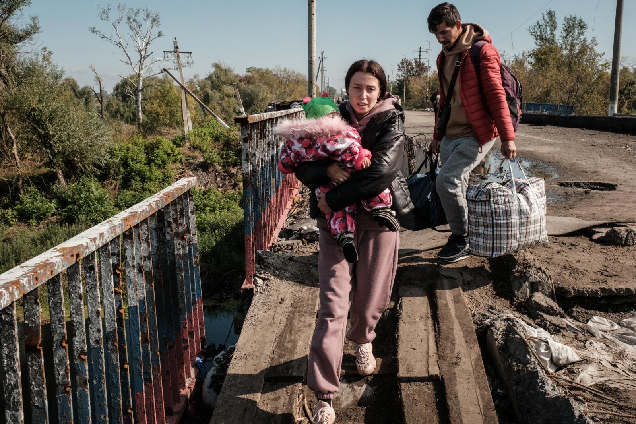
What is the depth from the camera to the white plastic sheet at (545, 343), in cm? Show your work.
Opposite edges: (516, 318), (556, 368)
Real size parallel to the image plane ≈ 35.1 cm
Apparent size = √((556 - 516)² + (368 - 318)²) = 64 px
Focal length ≈ 500 px
Depth = focal length × real size / apparent size = 500 × 35.1 / 64 = 274.2 cm
